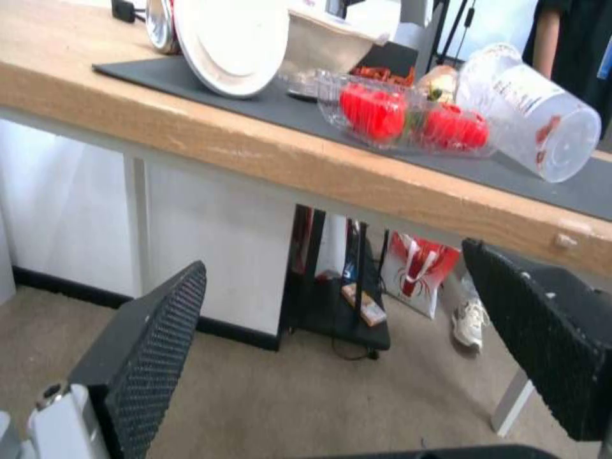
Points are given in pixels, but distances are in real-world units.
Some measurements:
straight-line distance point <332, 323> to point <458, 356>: 56.8 centimetres.
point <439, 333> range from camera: 135.9 centimetres.
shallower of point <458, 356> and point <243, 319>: Point <243, 319>.
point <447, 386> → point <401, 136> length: 112.4 centimetres.
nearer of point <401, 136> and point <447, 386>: Point <401, 136>.
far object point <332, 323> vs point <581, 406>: Point <332, 323>.
